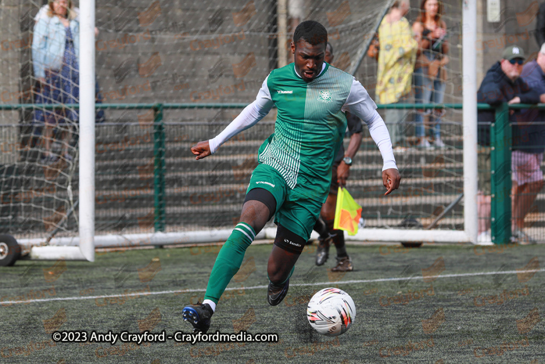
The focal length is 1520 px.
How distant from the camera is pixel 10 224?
1842 centimetres

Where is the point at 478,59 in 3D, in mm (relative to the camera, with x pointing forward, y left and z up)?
(32625, -4420, 2623)

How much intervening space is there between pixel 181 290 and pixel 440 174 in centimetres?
852

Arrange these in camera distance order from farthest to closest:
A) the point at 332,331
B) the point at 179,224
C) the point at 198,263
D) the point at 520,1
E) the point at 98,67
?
the point at 520,1
the point at 98,67
the point at 179,224
the point at 198,263
the point at 332,331

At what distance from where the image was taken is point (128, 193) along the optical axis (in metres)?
19.9

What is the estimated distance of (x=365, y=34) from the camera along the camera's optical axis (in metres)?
22.1

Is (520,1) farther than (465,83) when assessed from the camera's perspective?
Yes

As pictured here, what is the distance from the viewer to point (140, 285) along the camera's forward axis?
13547mm

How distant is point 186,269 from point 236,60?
12.0m

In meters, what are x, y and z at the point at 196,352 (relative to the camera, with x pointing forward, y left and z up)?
(8.29, 0.42, -0.93)

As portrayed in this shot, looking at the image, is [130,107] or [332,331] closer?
[332,331]

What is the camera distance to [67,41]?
16609 mm

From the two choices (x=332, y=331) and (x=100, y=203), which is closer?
(x=332, y=331)

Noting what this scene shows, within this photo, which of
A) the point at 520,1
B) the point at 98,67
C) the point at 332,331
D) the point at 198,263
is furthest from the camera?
the point at 520,1

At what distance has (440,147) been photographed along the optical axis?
2066 cm

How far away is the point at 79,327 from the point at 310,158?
6.11 feet

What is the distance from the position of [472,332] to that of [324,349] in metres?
1.26

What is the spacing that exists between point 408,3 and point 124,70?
221 inches

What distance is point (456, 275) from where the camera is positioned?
1432 centimetres

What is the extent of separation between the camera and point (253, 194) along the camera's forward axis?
8.70 m

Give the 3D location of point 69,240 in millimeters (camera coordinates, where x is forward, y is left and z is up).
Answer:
(17516, 2342, -673)

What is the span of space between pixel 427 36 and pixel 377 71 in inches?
43.2

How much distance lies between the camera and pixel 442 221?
20531mm
